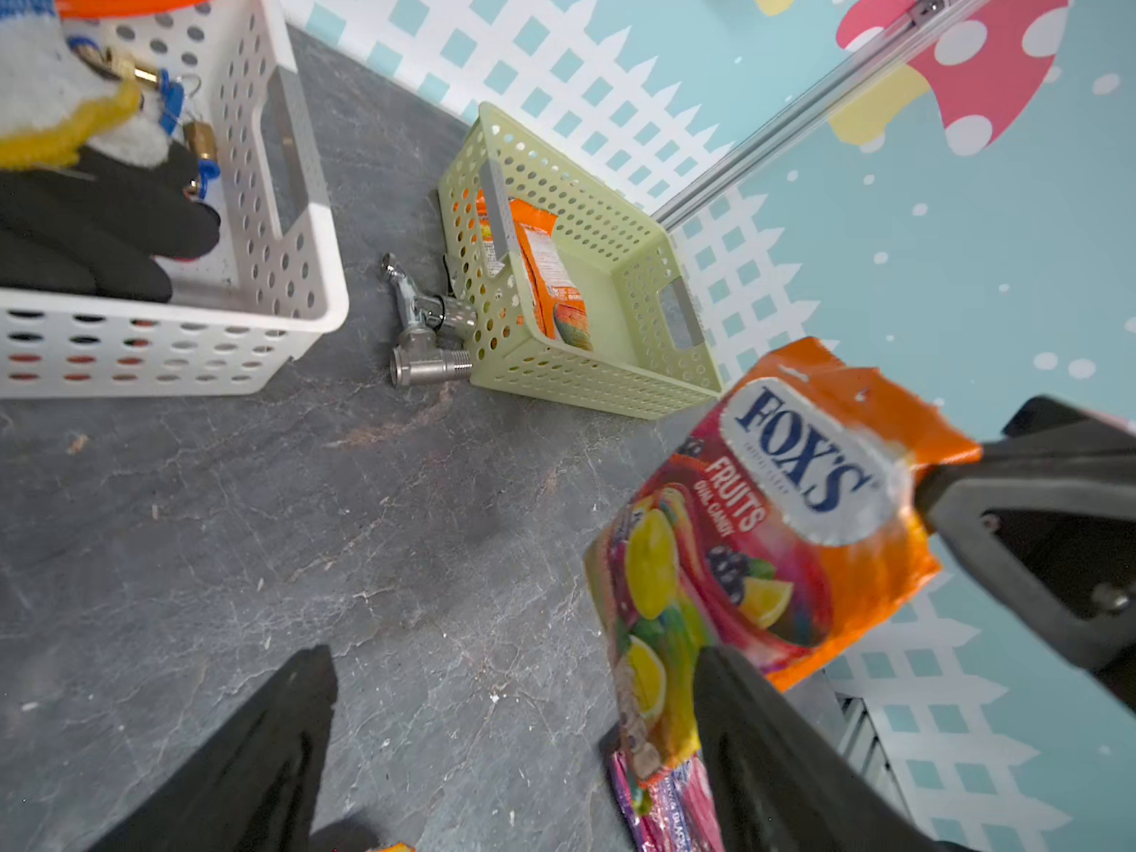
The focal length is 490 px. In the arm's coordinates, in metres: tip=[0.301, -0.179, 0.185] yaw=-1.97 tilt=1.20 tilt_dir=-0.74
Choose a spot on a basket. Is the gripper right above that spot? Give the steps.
Basket: at (556, 374)
Where the gripper would land: (239, 723)
Gap right in the picture: about 0.153 m
Gap up in the picture: about 0.219 m
Picture right, in the arm's axes = (cos(yaw), sin(yaw)) = (cos(-1.97), sin(-1.97)) = (-0.389, -0.921)
Picture up, in the arm's axes = (-sin(yaw), cos(yaw)) = (0.921, -0.389)
Move = gap right * picture right + gap up * picture up = 0.153 * (-0.389, -0.921) + 0.219 * (0.921, -0.389) = (0.142, -0.226) m
Goal = tip + move = (0.301, -0.179) + (0.142, -0.226) = (0.443, -0.405) m
Distance to move = sqrt(0.142^2 + (-0.226)^2) = 0.267 m
Lined up (within 0.02 m)? 0.267 >= 0.02, so no
